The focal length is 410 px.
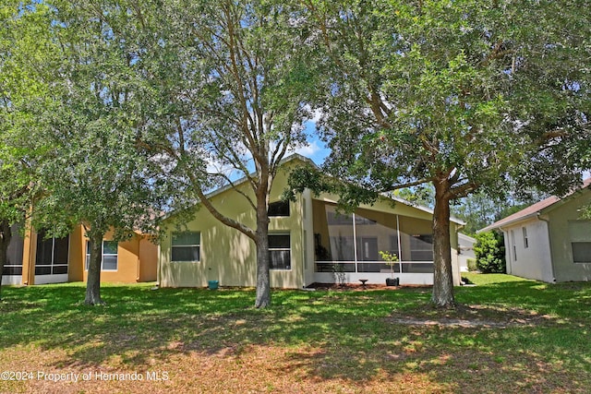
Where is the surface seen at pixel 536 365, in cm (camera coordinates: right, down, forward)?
(349, 244, 598)

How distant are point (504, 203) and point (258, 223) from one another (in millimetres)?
7587

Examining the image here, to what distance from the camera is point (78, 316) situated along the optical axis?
35.8ft

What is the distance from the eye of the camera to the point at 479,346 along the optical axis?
710cm

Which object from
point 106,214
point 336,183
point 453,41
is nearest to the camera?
point 453,41

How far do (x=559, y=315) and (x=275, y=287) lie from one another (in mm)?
10369

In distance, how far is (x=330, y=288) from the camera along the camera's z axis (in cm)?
1748

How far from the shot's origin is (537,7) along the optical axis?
7.00 m

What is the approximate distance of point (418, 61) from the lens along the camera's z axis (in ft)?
23.3

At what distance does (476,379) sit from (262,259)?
735cm

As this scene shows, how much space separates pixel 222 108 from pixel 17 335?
277 inches

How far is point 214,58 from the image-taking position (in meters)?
11.1

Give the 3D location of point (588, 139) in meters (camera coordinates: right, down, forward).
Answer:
(6.00, -1.17, 8.48)

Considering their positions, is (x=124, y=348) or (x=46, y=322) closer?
(x=124, y=348)

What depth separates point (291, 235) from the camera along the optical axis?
1744 cm

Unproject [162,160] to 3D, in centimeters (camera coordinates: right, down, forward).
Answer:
(-351, -97, 1089)

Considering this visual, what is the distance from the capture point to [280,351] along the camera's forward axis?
7070 mm

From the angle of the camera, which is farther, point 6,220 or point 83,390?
point 6,220

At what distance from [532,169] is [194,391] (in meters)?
9.53

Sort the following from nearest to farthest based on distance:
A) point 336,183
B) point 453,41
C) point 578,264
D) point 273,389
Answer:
point 273,389 < point 453,41 < point 336,183 < point 578,264

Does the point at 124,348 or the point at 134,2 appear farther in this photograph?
the point at 134,2

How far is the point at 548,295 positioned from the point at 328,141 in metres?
8.82

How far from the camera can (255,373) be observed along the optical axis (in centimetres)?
596
